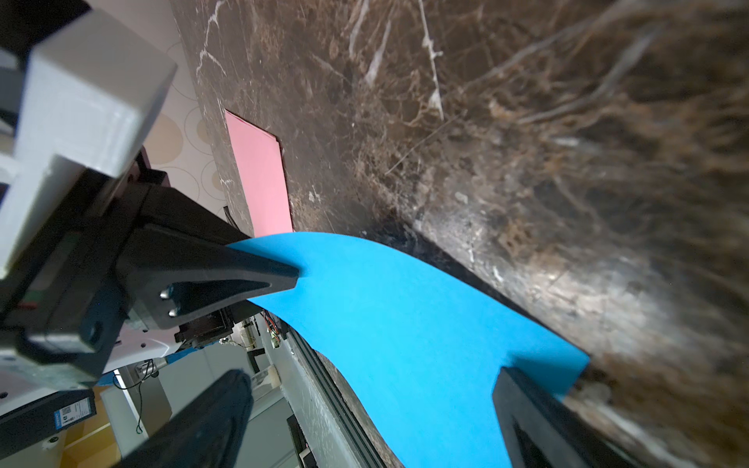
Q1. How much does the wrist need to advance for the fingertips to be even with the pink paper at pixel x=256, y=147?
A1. ~21.7 cm.

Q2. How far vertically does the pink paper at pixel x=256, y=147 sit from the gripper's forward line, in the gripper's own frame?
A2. 4.1 cm up.

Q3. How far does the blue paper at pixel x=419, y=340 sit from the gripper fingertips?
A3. ~4.0 cm.

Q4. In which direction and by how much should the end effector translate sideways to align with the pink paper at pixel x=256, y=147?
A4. 12.3 cm to the left.

